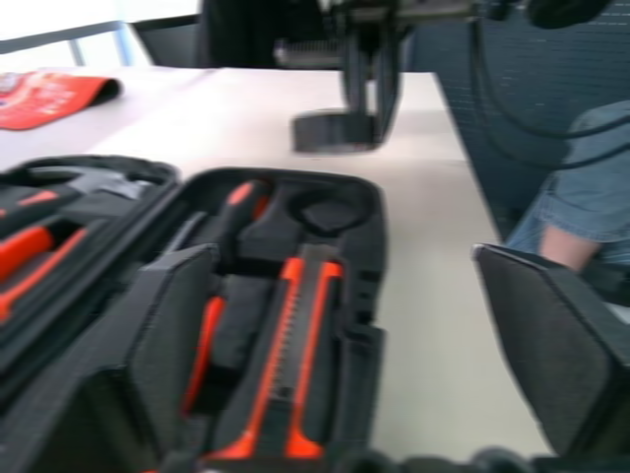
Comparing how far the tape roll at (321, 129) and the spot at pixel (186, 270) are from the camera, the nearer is the spot at pixel (186, 270).
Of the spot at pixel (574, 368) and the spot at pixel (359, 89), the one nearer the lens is the spot at pixel (574, 368).
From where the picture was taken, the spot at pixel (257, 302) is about 188 mm away.
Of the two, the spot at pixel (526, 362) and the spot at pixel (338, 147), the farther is the spot at pixel (338, 147).
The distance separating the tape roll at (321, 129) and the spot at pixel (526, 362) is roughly 175 mm.
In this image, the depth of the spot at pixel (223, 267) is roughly 220 mm.
